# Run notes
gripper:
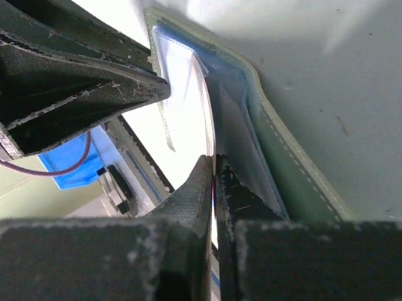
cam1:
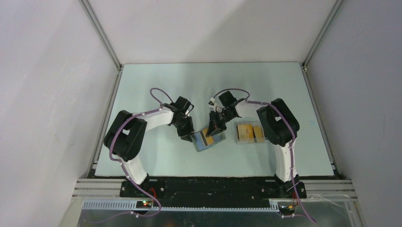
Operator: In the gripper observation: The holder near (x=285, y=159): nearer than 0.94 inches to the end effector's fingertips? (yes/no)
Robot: No
